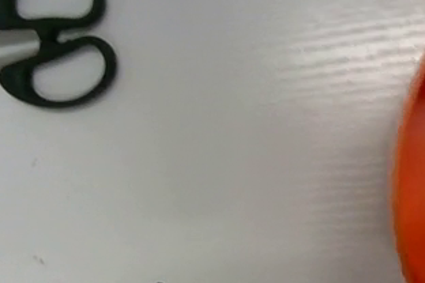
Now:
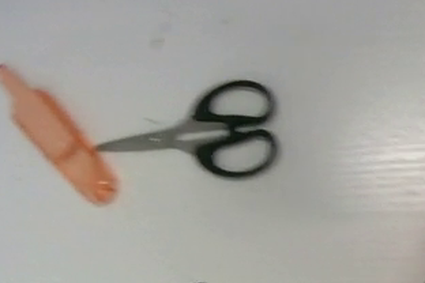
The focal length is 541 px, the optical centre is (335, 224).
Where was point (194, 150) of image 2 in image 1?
[0, 73]
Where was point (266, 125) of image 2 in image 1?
[95, 29]
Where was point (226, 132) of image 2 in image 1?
[41, 44]
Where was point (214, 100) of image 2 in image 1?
out of view
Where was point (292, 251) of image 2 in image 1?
[154, 202]
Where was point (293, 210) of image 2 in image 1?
[149, 147]
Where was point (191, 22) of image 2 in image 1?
out of view
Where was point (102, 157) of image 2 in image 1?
out of view
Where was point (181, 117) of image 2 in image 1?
out of view
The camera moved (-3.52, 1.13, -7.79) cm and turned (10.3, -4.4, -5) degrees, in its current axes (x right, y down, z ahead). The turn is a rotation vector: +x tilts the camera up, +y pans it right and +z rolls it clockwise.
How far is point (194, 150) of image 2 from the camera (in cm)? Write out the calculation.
Same point in image 1: (0, 73)
Lens distortion: too large to triangulate
Depth ≈ 32.3 cm
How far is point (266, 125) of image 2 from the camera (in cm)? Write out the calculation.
Same point in image 1: (95, 29)
Lens distortion: small
Without the rotation = (95, 29) rotated by (-10.3, 4.4, 5) degrees = (166, 120)
Disparity in x = 166 - 266 = -100 px
Pixels from centre = 166 - 335 = -169 px
Depth = (focal length * move right - pixels from centre * move ahead) / disparity = (541 * (-3.52) - (-169) * (-7.79)) / (-100) = (-1904.32 - 1316.51) / (-100) = -3220.83 / (-100) = 32.2 cm
